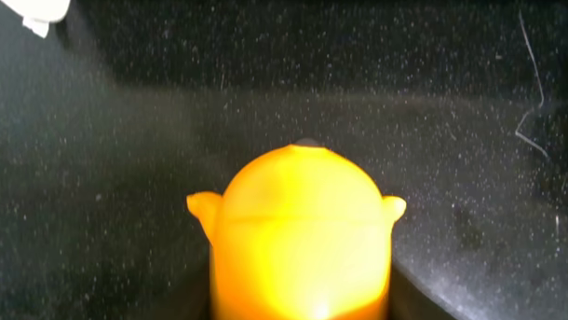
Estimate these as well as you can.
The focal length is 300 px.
closer one? the surface at (344, 85) / the surface at (32, 33)
=> the surface at (344, 85)
Less than 100 mm from the camera: is that where the surface at (439, 62) is?
=> no
In this picture, how far from the camera is the surface at (133, 300)? Use millimetres.
=> approx. 191 mm
Give the depth of the surface at (450, 291) relative to the camera. Use millimetres.
=> approx. 181 mm
Checking: how far is the surface at (179, 48) from the surface at (404, 83)? Use millimetres.
=> approx. 180 mm
I'm wondering how far the surface at (133, 300) is from the surface at (32, 33). Use millimetres.
=> approx. 249 mm
How much distance separates the camera from the surface at (179, 48)? Use millimetres.
=> approx. 247 mm
Estimate how far from the lens the surface at (404, 83) is. Use millimetres.
=> approx. 223 mm
